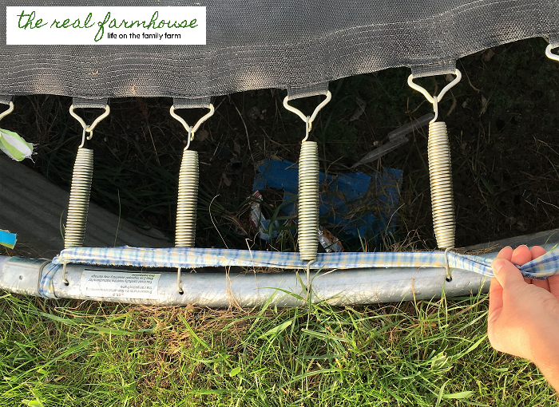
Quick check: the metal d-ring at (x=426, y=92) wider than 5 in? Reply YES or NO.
NO.
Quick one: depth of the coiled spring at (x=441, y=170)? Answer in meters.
It's roughly 0.710 m from the lens.
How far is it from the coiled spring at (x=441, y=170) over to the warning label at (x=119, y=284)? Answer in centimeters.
approx 37.8 cm
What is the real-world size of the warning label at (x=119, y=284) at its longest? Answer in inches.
It measures roughly 3.4 in.
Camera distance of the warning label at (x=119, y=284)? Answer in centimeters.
Close to 73.6 cm.
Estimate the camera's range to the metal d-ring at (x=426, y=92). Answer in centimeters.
Close to 71.9 cm.
